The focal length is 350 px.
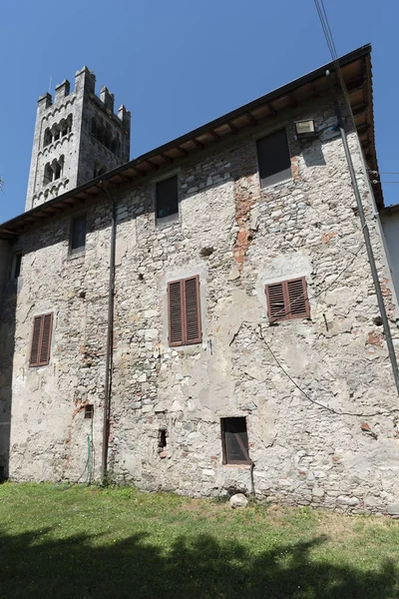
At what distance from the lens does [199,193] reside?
29.4ft

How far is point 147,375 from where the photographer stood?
8461 millimetres

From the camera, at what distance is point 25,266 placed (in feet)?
38.8

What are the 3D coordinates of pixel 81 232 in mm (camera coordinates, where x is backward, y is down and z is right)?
(-11078, -2104, -3694)

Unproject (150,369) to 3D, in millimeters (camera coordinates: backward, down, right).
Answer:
(-8453, 1677, -1178)

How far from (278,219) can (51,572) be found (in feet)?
23.3

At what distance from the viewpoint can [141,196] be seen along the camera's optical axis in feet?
32.9

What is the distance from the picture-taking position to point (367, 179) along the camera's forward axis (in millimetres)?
6914

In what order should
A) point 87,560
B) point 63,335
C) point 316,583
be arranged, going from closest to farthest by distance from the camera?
point 316,583
point 87,560
point 63,335

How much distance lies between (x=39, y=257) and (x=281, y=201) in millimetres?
8035

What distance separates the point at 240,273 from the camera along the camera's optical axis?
7887 mm

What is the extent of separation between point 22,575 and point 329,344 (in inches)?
226

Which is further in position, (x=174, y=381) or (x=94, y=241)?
(x=94, y=241)

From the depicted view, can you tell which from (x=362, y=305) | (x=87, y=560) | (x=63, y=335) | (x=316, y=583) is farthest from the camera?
(x=63, y=335)

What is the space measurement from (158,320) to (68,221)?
514cm

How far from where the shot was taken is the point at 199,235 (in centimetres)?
866

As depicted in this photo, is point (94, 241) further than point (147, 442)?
Yes

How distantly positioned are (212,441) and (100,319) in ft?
14.7

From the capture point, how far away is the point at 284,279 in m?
7.36

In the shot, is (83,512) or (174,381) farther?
(174,381)

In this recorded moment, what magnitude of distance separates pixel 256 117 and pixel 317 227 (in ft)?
10.4

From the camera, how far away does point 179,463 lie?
7.55 metres

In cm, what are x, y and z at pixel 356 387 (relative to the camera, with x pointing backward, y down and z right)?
(-625, 156, 277)
